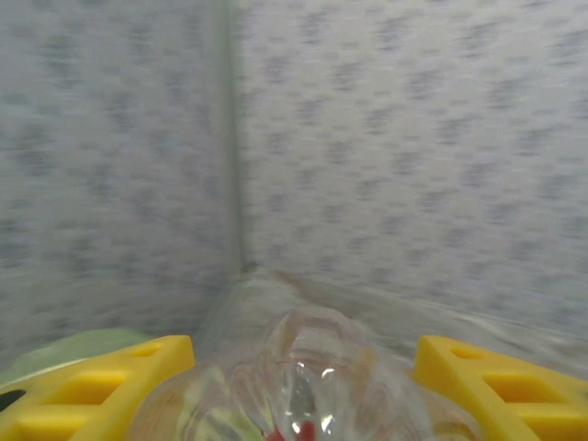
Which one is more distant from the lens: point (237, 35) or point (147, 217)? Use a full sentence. Comparing point (147, 217) and point (237, 35), the more distant object is point (237, 35).
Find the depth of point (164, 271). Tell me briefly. The distance between the lens and point (164, 271) is 56.3 centimetres.
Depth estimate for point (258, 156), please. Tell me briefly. The distance from the camera to point (258, 156) is 69.1 centimetres.
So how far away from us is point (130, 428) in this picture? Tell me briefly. The photo places point (130, 428) at a depth of 6.3 centimetres.
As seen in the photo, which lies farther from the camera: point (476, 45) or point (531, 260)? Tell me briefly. For point (476, 45) versus point (531, 260), the deeper object is point (531, 260).
